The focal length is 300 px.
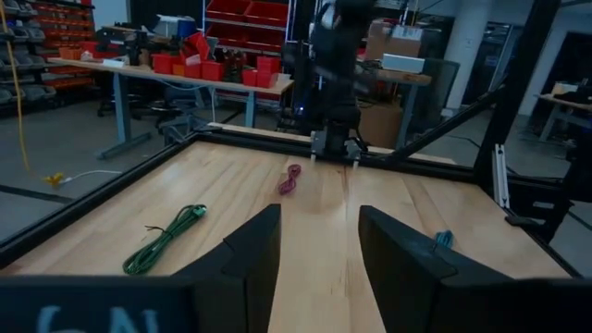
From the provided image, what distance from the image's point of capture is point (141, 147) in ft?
9.705

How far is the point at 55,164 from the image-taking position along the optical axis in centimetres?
240.5

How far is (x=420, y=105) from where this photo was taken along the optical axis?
2728 mm

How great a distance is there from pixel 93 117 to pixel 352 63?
4.048 m

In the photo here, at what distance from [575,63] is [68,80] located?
293.41 inches

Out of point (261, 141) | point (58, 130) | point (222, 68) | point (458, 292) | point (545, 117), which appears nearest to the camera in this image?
point (458, 292)

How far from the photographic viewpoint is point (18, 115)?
328.3cm

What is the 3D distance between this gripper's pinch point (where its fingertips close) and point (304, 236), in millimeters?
357

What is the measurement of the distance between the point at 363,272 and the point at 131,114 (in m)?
3.950

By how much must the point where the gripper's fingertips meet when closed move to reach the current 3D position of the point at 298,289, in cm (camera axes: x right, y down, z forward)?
(-1.0, 12.4, 24.7)

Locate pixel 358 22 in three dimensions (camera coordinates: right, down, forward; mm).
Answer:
(99, -240, 488)

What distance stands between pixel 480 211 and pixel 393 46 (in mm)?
2168

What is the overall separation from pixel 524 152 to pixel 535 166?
626mm

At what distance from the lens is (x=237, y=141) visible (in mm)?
786

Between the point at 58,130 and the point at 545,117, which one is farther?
the point at 545,117

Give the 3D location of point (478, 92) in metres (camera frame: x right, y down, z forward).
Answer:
(3.050, -1.299, 5.010)

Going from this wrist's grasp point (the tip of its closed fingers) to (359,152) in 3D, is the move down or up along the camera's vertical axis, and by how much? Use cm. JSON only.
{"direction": "up", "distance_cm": 6.2}

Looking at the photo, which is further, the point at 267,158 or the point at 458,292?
the point at 267,158

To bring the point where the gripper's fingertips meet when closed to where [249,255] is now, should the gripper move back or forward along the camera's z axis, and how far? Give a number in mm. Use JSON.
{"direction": "back", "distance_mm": 42}

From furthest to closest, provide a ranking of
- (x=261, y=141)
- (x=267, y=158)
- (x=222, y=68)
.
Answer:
(x=222, y=68)
(x=261, y=141)
(x=267, y=158)

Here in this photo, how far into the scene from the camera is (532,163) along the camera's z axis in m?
3.725

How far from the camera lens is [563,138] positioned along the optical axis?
4.866 meters

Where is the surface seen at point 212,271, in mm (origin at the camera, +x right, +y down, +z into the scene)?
(-17, 21, 60)

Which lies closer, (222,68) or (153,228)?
(153,228)

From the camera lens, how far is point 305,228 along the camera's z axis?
1.562ft

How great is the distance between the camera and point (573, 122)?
15.014 feet

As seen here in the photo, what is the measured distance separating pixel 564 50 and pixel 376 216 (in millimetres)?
6478
